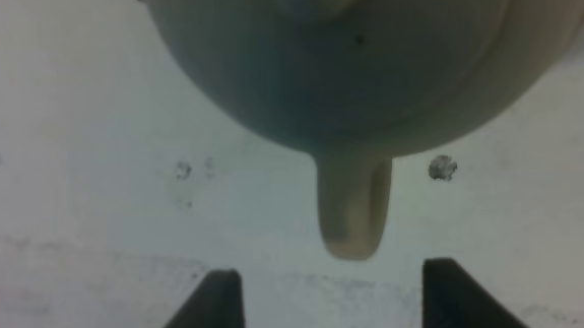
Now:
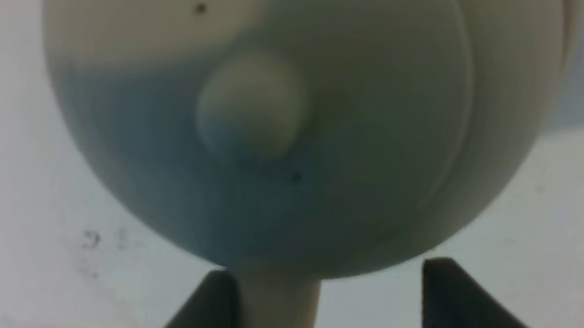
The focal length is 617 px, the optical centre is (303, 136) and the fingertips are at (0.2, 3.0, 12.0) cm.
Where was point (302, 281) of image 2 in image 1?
[363, 155]
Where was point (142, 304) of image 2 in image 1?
[232, 229]
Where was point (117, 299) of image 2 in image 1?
[209, 226]
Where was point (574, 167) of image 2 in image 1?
out of view
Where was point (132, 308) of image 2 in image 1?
[223, 234]
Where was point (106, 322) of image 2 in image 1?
[200, 249]
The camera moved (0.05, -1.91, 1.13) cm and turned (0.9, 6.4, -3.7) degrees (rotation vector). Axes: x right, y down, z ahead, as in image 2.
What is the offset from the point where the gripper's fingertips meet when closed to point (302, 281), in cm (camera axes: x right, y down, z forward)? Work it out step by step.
In image 1: (363, 155)
Lens distortion: small
Corrected for the turn = (363, 155) rotated by (-0.9, -6.4, 3.7) degrees = (292, 166)
Disparity in y = 166 - 281 = -115 px
Pixels from centre = 166 - 136 = 30 px
Depth = (focal length * move down - pixels from centre * move ahead) / disparity = (617 * (-1.91) - 30 * 1.13) / (-115) = (-1178.47 - 33.9) / (-115) = -1212.37 / (-115) = 10.5 cm
Right of the camera = (x - centre x) * depth / focal length = (302 - 303) * 10.5 / 617 = 0.0 cm
Down from the camera = (y - centre y) * depth / focal length = (281 - 136) * 10.5 / 617 = 2.5 cm
Offset = (right, down, depth) - fingertips = (0.0, 2.5, 10.5) - (0.2, 3.0, 12.0) = (-0.2, -0.5, -1.5) cm
Between the fingers? maybe
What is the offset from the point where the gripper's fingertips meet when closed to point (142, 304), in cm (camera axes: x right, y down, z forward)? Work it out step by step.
In image 1: (232, 229)
Lens distortion: small
Corrected for the turn = (232, 229) rotated by (-0.9, -6.4, 3.7) degrees = (154, 234)
Disparity in y = 234 - 304 = -70 px
Pixels from centre = 234 - 136 = 98 px
Depth = (focal length * move down - pixels from centre * move ahead) / disparity = (617 * (-1.91) - 98 * 1.13) / (-70) = (-1178.47 - 110.74) / (-70) = -1289.21 / (-70) = 18.4 cm
Right of the camera = (x - centre x) * depth / focal length = (142 - 303) * 18.4 / 617 = -4.8 cm
Down from the camera = (y - centre y) * depth / focal length = (304 - 136) * 18.4 / 617 = 5.0 cm
Offset = (right, down, depth) - fingertips = (-4.8, 5.0, 18.4) - (0.2, 3.0, 12.0) = (-5.0, 2.0, 6.4) cm
Between the fingers? no
